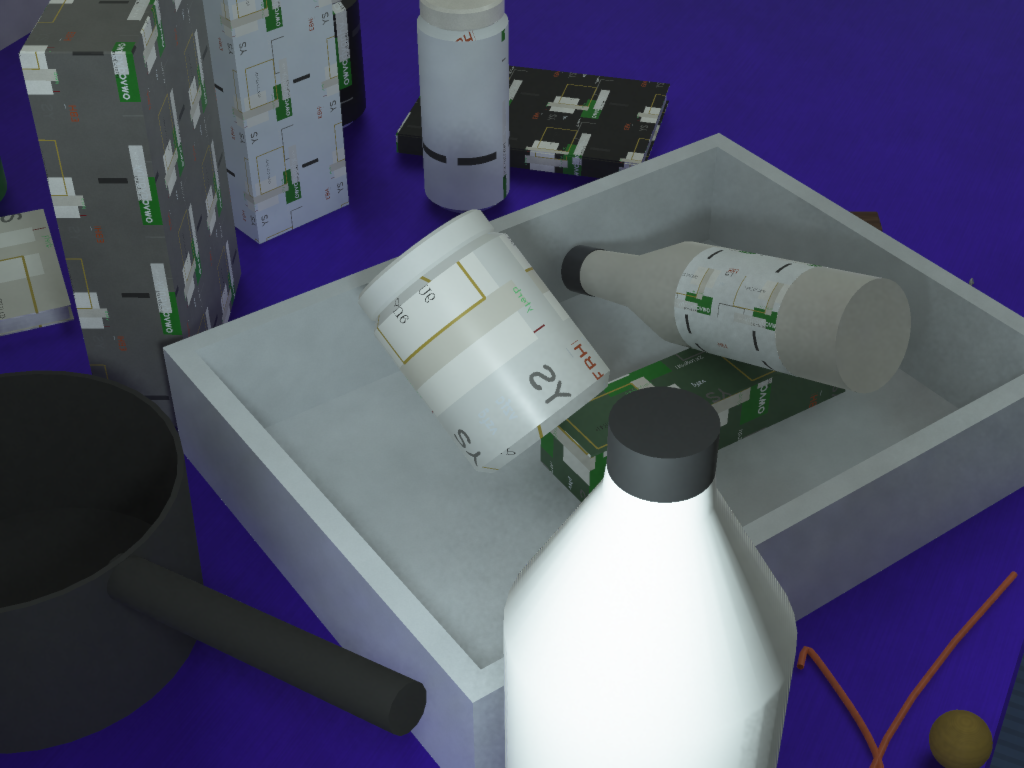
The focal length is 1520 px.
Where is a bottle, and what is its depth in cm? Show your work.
Pixel: (757, 309)
Opposite edges: (724, 356), (745, 251)
Size in the image = √((745 − 724)² + (356 − 251)²) = 107 px
Physical size ≈ 5.8 cm
Distance from the camera = focal length × physical size / size in the image = 1520 × 5.8 / 107 = 82.4 cm
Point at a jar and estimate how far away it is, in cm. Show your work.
Pixel: (482, 340)
Opposite edges: (412, 247), (550, 430)
Size in the image = √((550 − 412)² + (430 − 247)²) = 229 px
Physical size ≈ 11.3 cm
Distance from the camera = focal length × physical size / size in the image = 1520 × 11.3 / 229 = 75.0 cm
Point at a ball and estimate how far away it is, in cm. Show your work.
Pixel: (960, 740)
Opposite edges: (929, 739), (991, 739)
Size in the image = 991 − 929 = 62 px
Physical size ≈ 2.7 cm
Distance from the camera = focal length × physical size / size in the image = 1520 × 2.7 / 62 = 66.2 cm
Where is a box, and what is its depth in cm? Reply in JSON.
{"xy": [135, 178], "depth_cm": 78.1}
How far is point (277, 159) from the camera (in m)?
1.011
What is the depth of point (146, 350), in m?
0.851
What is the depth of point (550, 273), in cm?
95.7
